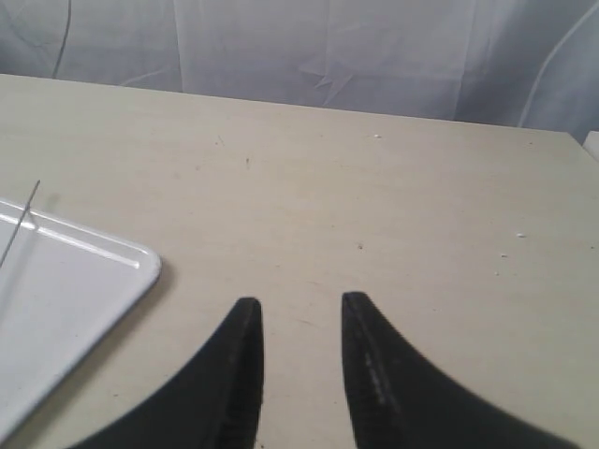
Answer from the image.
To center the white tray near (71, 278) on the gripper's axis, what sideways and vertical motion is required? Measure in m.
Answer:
left 0.175 m; down 0.106 m
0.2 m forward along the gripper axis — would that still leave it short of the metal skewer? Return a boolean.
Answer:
true
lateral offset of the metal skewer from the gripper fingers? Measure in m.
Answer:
left 0.248 m
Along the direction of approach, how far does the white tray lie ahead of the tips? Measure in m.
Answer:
0.220 m
